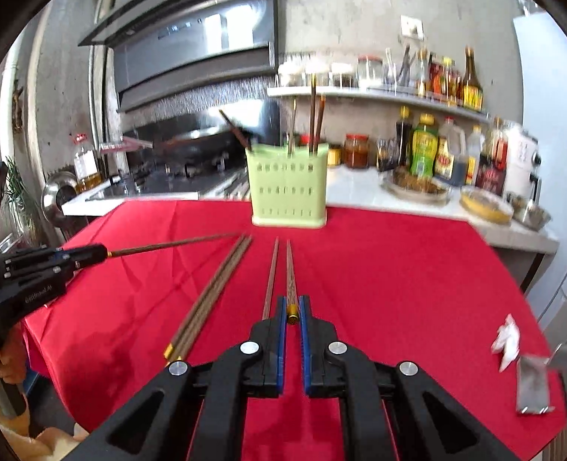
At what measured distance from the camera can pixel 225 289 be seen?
284mm

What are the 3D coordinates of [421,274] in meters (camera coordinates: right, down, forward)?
(0.197, 0.060, 0.283)

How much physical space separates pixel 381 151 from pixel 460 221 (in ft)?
1.388

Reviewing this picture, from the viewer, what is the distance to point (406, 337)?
0.657 ft

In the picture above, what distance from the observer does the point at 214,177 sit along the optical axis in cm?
72.8

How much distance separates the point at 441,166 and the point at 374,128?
0.292m

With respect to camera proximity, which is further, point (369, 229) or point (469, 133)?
point (469, 133)

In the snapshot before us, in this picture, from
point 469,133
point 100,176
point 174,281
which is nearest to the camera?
point 174,281

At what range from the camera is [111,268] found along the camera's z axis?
0.326 meters

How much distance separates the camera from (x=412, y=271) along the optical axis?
291 millimetres

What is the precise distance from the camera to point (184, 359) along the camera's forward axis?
19.0cm

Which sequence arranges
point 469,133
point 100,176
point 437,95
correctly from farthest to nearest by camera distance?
point 100,176 > point 469,133 > point 437,95

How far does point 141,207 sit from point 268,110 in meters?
0.595

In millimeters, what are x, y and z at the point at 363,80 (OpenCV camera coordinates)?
(257, -505, 616)

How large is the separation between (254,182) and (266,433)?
0.367 meters

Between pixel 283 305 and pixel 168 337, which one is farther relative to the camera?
pixel 168 337

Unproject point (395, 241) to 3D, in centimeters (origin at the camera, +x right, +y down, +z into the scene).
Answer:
(19.1, 1.7, 36.1)

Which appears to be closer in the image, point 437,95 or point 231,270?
point 231,270

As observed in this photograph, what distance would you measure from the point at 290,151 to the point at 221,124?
0.623 meters

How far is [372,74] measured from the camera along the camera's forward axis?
59.4 cm

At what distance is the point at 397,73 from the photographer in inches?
22.45

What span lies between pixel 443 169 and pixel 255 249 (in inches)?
29.48

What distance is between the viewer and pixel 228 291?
11.00 inches
